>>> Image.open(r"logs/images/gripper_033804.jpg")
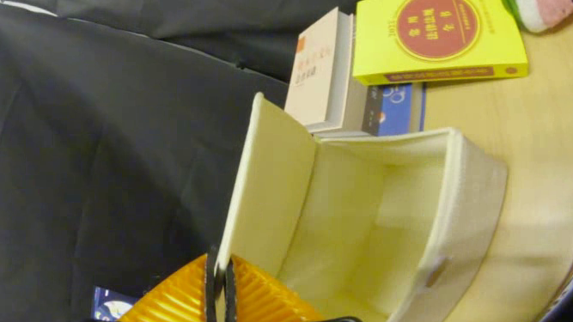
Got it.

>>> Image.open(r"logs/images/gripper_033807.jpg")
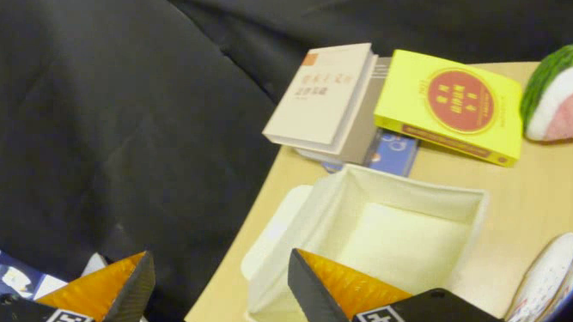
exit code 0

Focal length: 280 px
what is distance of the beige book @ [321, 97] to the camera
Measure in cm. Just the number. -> 50.7
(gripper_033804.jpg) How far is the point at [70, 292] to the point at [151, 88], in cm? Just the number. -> 91.7
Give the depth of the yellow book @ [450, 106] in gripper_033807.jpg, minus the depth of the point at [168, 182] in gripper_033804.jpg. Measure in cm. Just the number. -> -42.3
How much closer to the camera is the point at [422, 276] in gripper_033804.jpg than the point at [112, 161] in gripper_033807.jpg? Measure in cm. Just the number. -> 48.5
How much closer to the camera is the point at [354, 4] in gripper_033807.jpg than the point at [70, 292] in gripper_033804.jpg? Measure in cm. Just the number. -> 12.4
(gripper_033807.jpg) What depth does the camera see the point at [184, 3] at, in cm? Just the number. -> 65.0
